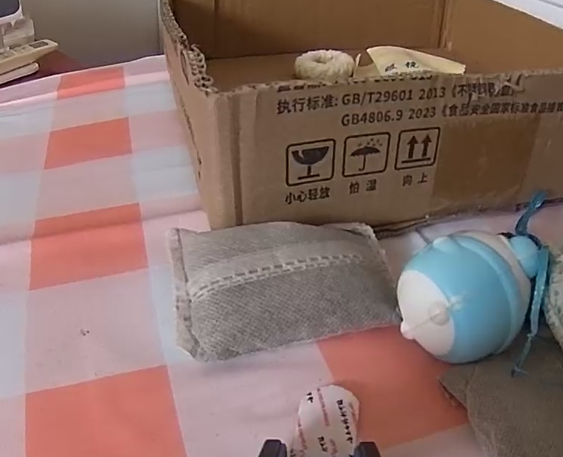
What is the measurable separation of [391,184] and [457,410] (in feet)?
0.34

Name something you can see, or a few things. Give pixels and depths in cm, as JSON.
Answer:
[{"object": "table", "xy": [30, 285], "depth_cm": 22.6}, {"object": "blue round toy", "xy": [457, 300], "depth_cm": 17.0}, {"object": "grey pouch", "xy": [279, 289], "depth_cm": 20.0}]

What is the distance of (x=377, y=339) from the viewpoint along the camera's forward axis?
20.3 centimetres

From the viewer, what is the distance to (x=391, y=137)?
22.5 centimetres

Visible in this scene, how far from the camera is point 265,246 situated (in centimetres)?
21.0

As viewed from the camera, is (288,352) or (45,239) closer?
(288,352)

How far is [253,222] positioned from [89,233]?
8.6cm

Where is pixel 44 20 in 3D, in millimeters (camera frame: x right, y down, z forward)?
(-414, -379, 865)

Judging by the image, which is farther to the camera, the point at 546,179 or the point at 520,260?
the point at 546,179

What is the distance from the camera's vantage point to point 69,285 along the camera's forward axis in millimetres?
227

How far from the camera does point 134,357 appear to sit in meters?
0.20

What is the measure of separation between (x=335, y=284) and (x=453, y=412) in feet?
0.21

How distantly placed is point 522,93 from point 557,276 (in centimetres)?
9.4

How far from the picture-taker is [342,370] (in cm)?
19.1

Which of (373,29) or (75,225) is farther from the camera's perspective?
(373,29)

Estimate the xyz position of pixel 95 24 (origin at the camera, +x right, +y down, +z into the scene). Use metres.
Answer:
(-0.342, -0.385, 0.937)

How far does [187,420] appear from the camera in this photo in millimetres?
174

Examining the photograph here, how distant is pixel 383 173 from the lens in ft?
0.77
